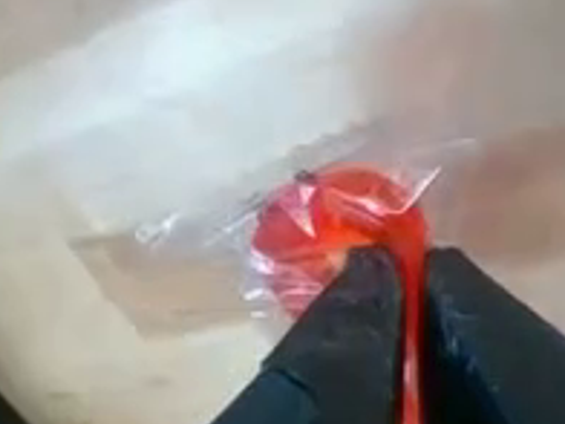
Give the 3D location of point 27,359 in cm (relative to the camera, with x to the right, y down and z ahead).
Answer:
(-5.3, 3.0, 20.1)

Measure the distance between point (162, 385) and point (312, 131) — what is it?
0.250 feet

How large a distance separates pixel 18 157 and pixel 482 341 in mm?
104

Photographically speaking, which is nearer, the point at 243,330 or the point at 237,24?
the point at 237,24

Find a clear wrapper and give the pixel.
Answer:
[330,229]

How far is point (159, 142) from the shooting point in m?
0.146

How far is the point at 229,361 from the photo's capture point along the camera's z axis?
175mm

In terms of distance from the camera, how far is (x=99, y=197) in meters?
0.160

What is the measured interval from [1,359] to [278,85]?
107mm

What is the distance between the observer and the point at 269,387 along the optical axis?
0.236ft

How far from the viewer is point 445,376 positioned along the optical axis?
8.5 centimetres

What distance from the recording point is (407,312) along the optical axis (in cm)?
9.2

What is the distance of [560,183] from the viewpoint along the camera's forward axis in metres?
0.123

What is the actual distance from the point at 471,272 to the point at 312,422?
35 millimetres

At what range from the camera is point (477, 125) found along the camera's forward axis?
0.122 metres

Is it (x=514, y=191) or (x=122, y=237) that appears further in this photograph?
(x=122, y=237)

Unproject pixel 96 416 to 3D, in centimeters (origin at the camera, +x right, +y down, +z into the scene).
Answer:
(-3.9, 4.3, 20.5)
